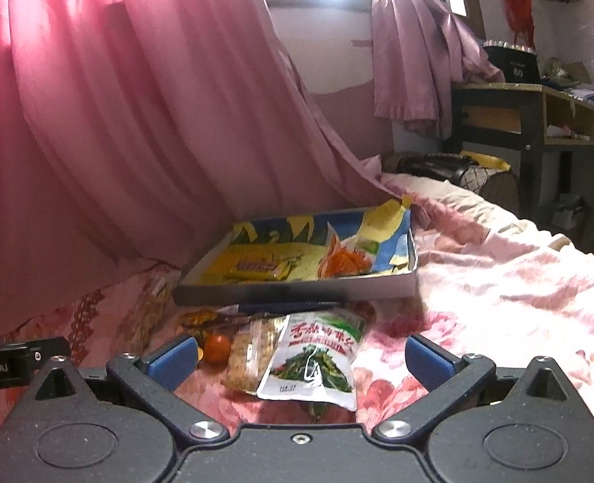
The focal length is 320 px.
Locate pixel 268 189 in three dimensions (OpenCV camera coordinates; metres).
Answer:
(-0.060, -0.109, 0.670)

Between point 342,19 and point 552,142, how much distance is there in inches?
26.52

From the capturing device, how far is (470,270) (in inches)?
16.89

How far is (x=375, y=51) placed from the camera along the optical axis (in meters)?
0.782

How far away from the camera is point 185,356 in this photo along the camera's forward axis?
112 mm

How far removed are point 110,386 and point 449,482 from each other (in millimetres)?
87

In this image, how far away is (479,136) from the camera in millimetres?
819

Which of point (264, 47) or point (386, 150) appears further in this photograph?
point (386, 150)

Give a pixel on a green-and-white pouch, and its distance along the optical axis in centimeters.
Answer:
[315, 359], 29.2 centimeters

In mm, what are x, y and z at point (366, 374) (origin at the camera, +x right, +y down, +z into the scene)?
(71, 134, 301)

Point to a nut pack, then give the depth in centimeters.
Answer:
(250, 359), 32.1 centimeters

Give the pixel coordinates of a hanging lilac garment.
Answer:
[413,58]

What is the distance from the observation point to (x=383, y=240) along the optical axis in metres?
0.538

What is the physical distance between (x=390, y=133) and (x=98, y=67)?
78.8 centimetres

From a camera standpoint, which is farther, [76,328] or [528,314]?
[76,328]

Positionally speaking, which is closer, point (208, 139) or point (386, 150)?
point (208, 139)

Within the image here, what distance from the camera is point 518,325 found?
0.314m

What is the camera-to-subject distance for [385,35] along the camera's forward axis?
756mm

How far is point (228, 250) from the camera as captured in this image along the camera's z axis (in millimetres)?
623

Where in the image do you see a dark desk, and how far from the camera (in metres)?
(534, 127), 0.618 metres

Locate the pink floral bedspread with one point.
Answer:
(512, 290)

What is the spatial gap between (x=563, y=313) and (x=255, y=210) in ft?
1.941
